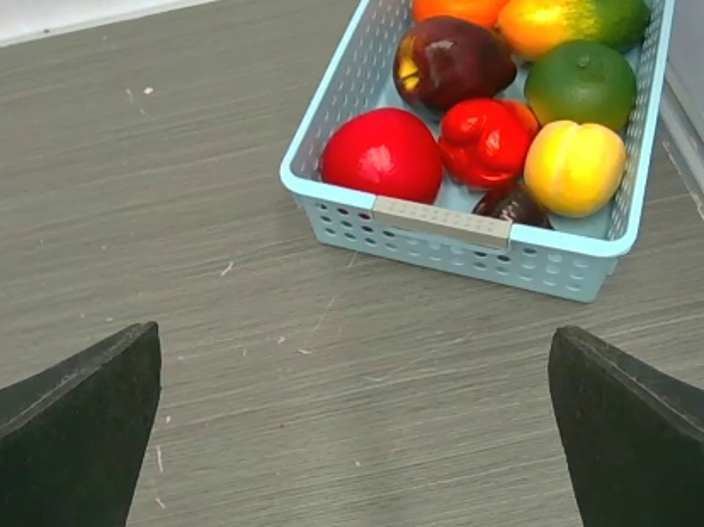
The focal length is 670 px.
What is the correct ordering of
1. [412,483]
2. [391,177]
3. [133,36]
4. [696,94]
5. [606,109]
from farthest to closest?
[133,36] → [696,94] → [606,109] → [391,177] → [412,483]

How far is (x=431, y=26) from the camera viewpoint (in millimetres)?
474

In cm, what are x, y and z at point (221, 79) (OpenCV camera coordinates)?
(-11.3, -16.1, 58.2)

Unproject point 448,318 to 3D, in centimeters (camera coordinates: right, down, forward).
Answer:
(6.3, 3.6, 43.5)

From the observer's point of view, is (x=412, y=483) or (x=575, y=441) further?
(x=412, y=483)

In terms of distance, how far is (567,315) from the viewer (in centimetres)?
42.6

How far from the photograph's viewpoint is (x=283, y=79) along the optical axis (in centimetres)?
57.2

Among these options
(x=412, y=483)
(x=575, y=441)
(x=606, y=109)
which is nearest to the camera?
(x=575, y=441)

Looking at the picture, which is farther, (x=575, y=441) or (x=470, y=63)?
(x=470, y=63)

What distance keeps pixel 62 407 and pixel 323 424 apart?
318 mm

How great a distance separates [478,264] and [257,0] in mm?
368

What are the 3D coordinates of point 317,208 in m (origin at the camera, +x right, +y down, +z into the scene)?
(-0.022, -0.036, 0.431)

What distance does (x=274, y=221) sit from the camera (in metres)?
0.494

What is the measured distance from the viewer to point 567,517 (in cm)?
36.3

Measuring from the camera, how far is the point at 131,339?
0.133 metres

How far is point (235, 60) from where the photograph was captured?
0.592m

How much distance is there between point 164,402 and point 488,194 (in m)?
0.252

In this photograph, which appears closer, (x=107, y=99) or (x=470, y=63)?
(x=470, y=63)

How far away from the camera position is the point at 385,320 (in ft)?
1.445

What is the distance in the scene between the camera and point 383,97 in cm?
53.7

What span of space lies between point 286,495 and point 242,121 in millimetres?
305

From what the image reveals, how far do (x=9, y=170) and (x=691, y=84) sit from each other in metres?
0.564

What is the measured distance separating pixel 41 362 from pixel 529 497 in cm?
32.9
